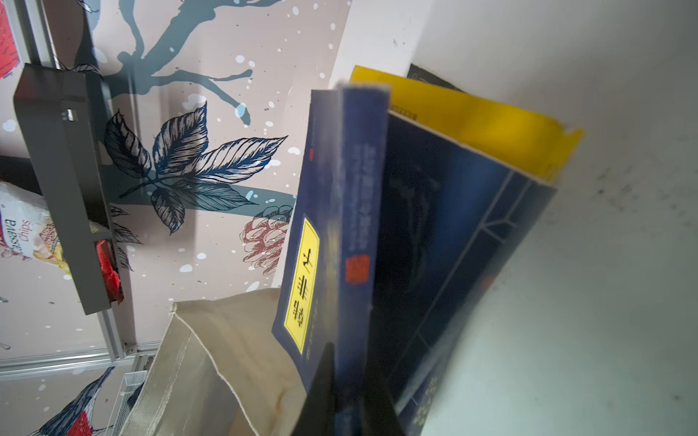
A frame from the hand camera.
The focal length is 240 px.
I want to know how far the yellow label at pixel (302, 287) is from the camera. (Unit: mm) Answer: About 162 millimeters from the camera.
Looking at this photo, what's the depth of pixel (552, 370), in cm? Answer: Estimated at 12.5 centimeters.
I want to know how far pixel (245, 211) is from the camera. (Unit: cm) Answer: The depth is 64.2 centimeters.
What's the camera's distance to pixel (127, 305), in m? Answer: Roughly 0.713 meters.
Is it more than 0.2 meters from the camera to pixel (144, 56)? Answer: Yes
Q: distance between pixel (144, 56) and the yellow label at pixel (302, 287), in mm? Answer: It's about 493 millimeters.
